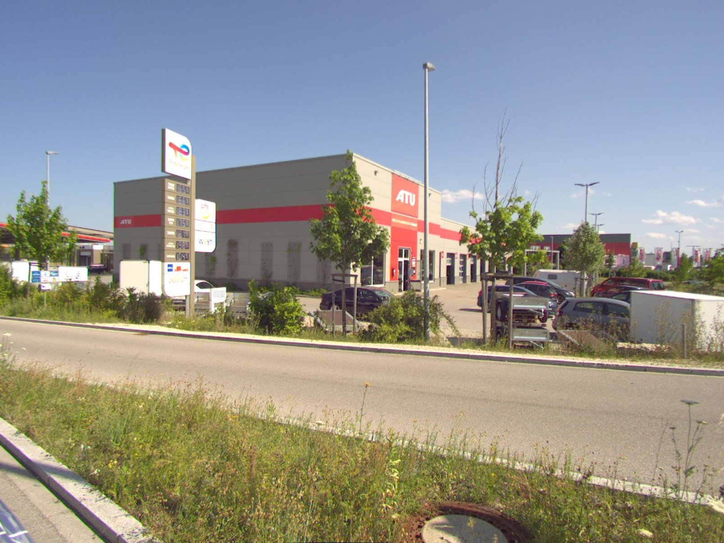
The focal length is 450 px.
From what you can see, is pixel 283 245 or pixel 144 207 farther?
pixel 144 207

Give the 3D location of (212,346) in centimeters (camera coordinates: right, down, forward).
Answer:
(-333, 162, 994)

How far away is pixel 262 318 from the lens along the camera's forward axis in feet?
46.8

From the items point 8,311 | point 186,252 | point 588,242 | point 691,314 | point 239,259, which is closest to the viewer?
point 691,314

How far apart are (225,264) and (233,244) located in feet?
6.05

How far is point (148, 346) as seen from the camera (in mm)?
9861

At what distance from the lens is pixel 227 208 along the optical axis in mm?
33602

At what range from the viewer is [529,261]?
1095 cm

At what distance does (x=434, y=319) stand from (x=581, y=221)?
66.9 feet

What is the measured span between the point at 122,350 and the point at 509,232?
9.10m

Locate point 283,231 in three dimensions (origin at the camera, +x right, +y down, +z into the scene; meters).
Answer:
(-5.45, -2.71, 31.22)

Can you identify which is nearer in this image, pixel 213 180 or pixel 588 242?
pixel 588 242

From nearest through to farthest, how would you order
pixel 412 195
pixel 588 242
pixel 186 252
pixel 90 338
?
pixel 90 338
pixel 186 252
pixel 588 242
pixel 412 195

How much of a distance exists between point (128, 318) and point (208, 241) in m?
3.83

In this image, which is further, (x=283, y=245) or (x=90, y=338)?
(x=283, y=245)

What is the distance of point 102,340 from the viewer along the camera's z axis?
35.8 ft

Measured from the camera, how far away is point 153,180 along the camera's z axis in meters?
37.6

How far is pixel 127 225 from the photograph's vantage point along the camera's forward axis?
39.3m

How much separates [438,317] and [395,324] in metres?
1.26

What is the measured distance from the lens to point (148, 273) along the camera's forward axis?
881 inches

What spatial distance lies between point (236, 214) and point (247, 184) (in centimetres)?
231

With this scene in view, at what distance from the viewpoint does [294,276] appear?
3064 centimetres

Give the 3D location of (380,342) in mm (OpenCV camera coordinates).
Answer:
(435, 1666, 10877)
